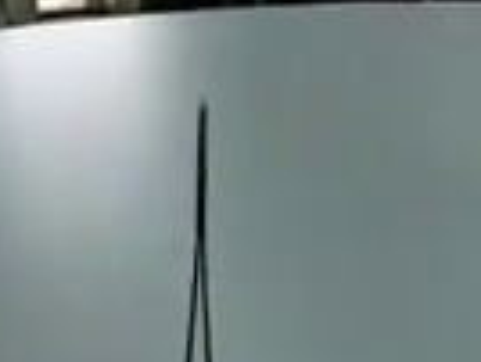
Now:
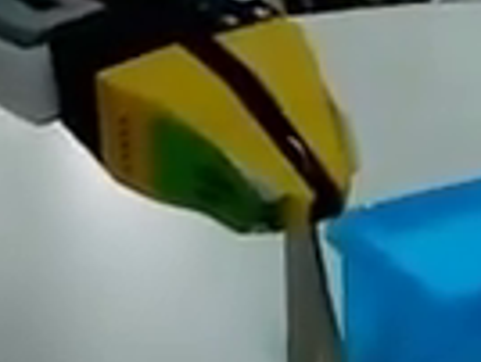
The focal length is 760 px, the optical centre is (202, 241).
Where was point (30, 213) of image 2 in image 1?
out of view
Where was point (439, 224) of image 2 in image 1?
out of view
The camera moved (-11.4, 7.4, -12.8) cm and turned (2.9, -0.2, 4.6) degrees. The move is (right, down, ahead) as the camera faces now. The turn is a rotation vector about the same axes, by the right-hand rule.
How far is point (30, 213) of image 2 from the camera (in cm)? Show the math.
In image 1: out of view, so can't triangulate
Depth by eye: about 43.3 cm
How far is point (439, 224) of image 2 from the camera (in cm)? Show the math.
In image 1: out of view, so can't triangulate
Depth by eye: about 28.9 cm
